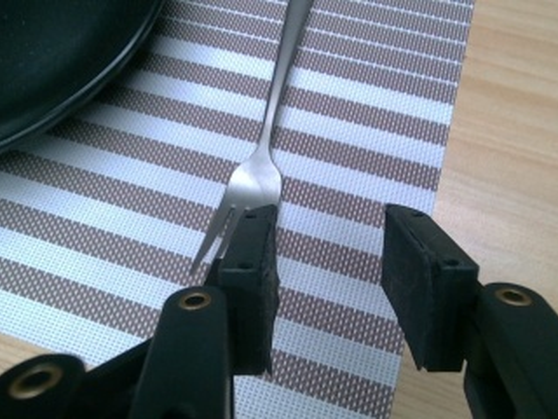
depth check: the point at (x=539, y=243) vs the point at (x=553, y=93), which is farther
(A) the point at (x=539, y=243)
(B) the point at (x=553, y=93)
B
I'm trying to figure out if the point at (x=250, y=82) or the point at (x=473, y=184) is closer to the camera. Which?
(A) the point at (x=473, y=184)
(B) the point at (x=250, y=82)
A
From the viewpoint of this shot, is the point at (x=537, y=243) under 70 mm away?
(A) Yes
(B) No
B
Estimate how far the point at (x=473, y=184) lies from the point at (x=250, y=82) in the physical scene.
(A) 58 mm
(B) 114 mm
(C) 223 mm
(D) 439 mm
B
